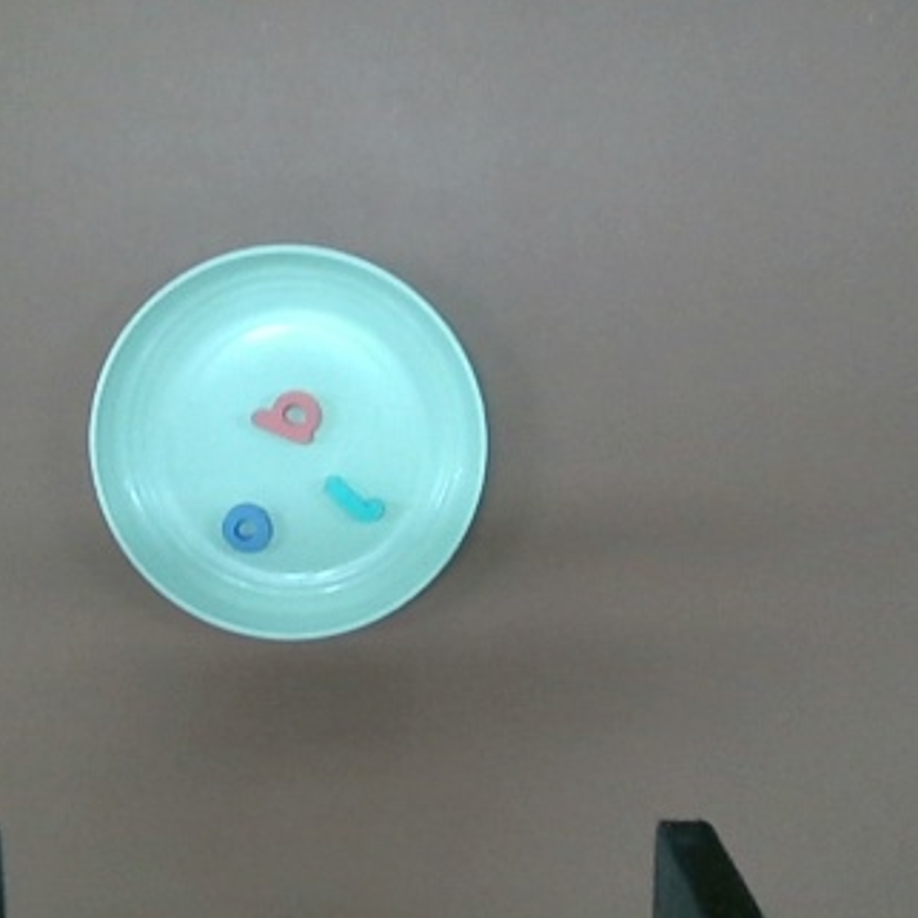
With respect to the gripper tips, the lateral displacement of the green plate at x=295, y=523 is 5 centimeters left.
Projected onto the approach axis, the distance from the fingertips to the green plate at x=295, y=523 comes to 41 centimeters.
